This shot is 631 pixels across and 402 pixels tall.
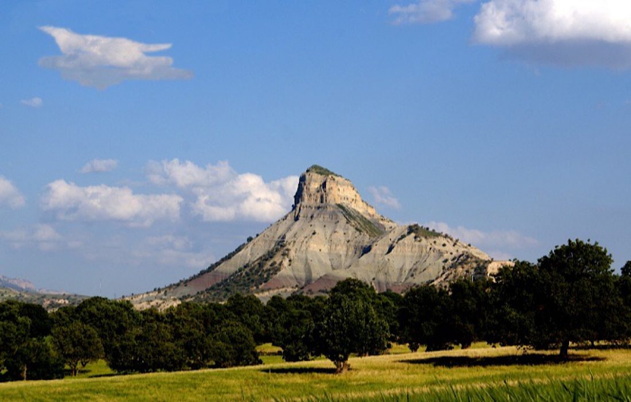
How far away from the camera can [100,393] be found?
60875mm

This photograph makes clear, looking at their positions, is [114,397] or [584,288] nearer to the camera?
[114,397]

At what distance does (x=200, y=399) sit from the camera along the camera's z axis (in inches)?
2168

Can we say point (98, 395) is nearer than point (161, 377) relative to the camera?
Yes

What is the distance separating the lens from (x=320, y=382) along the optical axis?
64312mm

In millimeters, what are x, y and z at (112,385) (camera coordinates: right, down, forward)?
(-18186, 16442, 65875)

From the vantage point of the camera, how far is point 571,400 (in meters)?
8.38

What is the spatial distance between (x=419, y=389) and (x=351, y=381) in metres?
50.6

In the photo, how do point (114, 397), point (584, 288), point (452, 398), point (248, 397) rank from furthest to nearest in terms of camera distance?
point (584, 288), point (114, 397), point (248, 397), point (452, 398)

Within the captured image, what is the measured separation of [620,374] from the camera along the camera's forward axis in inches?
471

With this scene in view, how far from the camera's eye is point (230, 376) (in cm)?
7162

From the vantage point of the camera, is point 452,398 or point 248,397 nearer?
point 452,398

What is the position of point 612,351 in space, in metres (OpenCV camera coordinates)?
(30.93, 15.69, 76.75)

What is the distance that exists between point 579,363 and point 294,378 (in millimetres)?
25314

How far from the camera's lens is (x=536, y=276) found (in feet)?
235

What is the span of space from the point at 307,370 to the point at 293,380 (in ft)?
36.3

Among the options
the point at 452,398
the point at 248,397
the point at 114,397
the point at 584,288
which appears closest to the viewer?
the point at 452,398

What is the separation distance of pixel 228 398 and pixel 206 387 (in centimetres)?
1250

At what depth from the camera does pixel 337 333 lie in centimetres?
7688

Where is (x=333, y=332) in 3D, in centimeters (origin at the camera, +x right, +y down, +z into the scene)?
(189, 1377, 7706)

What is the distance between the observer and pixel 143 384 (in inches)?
2584

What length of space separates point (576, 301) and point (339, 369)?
23.6 m

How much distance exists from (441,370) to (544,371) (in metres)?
11.8
